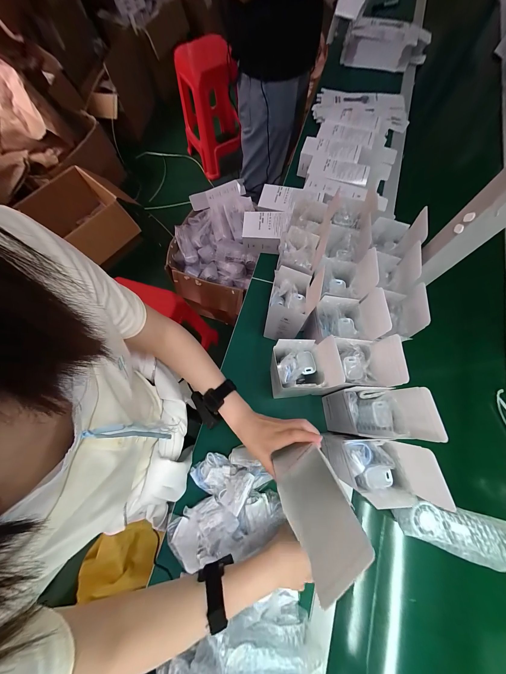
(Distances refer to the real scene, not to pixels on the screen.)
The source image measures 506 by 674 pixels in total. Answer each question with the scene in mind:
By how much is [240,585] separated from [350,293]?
454 millimetres

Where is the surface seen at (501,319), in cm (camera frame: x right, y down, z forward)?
(60.5, -4.4, 57.8)

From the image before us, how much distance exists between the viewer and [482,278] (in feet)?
1.800

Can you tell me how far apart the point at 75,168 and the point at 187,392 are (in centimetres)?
161.4

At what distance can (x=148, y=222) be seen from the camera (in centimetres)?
152.2

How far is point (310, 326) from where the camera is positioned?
491mm

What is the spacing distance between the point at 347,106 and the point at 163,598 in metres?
1.291

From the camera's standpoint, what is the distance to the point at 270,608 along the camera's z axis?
385 mm

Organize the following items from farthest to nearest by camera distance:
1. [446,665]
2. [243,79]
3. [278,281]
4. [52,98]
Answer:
[52,98], [243,79], [446,665], [278,281]

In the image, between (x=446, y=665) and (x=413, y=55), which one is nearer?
(x=446, y=665)

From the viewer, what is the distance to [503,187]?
260 millimetres

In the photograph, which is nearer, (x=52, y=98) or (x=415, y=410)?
(x=415, y=410)

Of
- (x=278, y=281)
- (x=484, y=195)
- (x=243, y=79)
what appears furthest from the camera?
(x=243, y=79)

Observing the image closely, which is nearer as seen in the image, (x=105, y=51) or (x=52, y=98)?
(x=52, y=98)

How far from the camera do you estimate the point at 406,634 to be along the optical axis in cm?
67.7

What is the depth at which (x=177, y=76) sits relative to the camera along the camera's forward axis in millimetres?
1328

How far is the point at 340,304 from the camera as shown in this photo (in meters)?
0.415

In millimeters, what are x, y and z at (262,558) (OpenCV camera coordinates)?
(14, 325, 349)

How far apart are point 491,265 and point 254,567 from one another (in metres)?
0.735

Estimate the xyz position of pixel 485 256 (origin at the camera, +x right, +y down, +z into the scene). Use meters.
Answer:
(0.503, -0.173, 0.513)

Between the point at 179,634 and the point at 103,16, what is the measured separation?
113.22 inches

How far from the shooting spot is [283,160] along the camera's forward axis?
3.289 feet

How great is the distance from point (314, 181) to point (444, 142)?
3.843 ft
